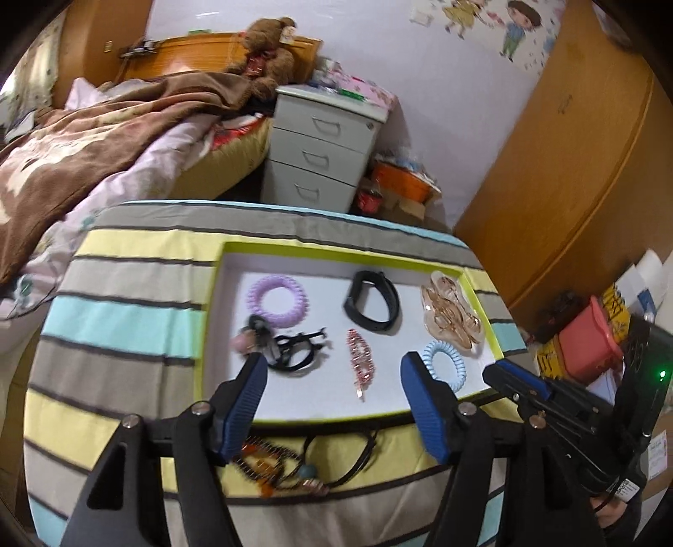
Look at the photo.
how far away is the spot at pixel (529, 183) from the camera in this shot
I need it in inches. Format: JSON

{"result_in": 28.0}

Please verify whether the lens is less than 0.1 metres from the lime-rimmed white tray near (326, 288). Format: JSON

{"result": false}

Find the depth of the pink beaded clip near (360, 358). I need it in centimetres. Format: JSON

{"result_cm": 21.3}

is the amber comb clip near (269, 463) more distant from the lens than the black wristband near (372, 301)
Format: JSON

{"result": false}

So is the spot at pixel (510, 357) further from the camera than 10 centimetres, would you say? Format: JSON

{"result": true}

